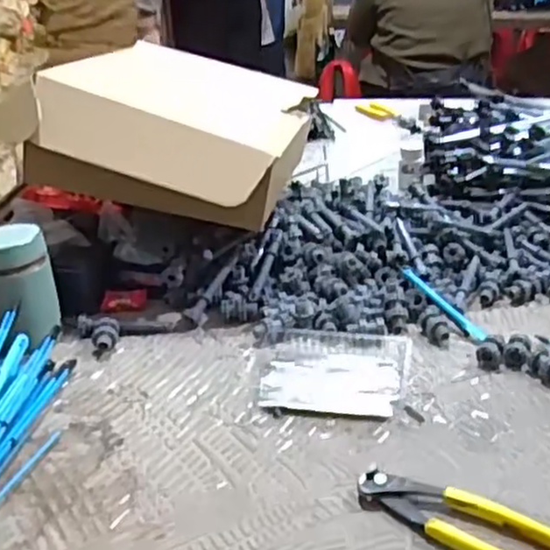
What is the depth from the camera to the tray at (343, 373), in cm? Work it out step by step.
Opposite edges: (262, 370), (406, 381)
Actual size across the view ≈ 13.8 cm
Apparent size = √((406 - 262)² + (381 - 370)²) = 144 px
Focal length ≈ 700 px
Distance = focal length × actual size / apparent size = 700 × 13.8 / 144 = 67.1 cm
